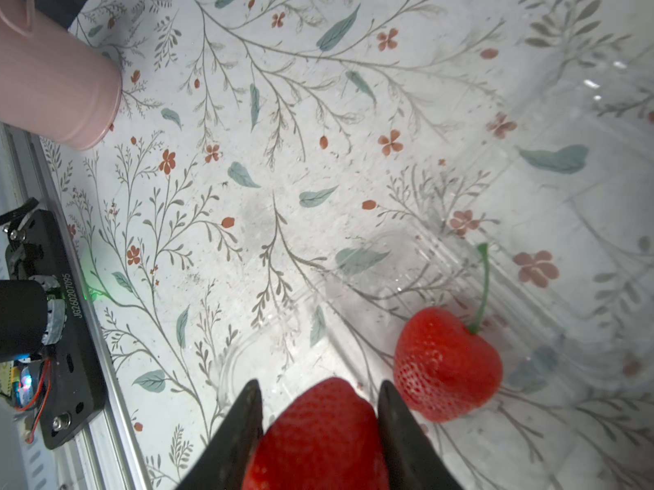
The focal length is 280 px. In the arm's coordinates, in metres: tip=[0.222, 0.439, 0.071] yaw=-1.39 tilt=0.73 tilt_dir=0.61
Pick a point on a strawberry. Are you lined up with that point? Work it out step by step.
Strawberry: pixel (447, 363)
Where the gripper would land if lowered vertically: (324, 397)
Gap right in the image ≈ 0.041 m
Gap up in the image ≈ 0.007 m
Image right, in the arm's axes = (cos(yaw), sin(yaw)) = (cos(-1.39), sin(-1.39)) = (0.180, -0.984)
Image up, in the arm's axes = (-sin(yaw), cos(yaw)) = (0.984, 0.180)
Move = gap right × image right + gap up × image up = 0.041 × (0.180, -0.984) + 0.007 × (0.984, 0.180) = (0.014, -0.039) m
New position = tip + move = (0.222, 0.439) + (0.014, -0.039) = (0.236, 0.400) m
Length of the move = √(0.014² + (-0.039)²) = 0.041 m
Lined up (within 0.02 m)? 0.041 ≥ 0.02, so no
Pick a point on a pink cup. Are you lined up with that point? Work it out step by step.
Pink cup: pixel (22, 74)
Where the gripper would land if lowered vertically: (324, 397)
Gap right in the image ≈ -0.233 m
Gap up in the image ≈ 0.180 m
Image right, in the arm's axes = (cos(yaw), sin(yaw)) = (cos(-1.39), sin(-1.39)) = (0.180, -0.984)
Image up, in the arm's axes = (-sin(yaw), cos(yaw)) = (0.984, 0.180)
Move = gap right × image right + gap up × image up = -0.233 × (0.180, -0.984) + 0.180 × (0.984, 0.180) = (0.135, 0.262) m
New position = tip + move = (0.222, 0.439) + (0.135, 0.262) = (0.357, 0.701) m
Length of the move = √(0.135² + 0.262²) = 0.295 m
Lined up (within 0.02 m)? 0.295 ≥ 0.02, so no
